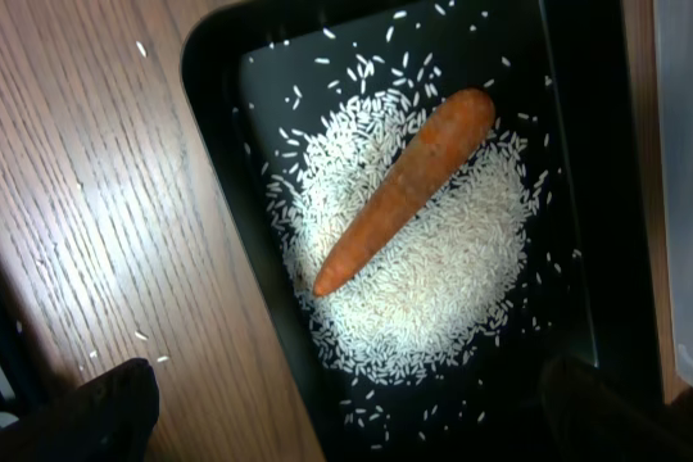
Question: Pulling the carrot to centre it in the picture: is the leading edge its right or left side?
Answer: Left.

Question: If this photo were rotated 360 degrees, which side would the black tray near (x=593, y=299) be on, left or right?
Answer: Right.

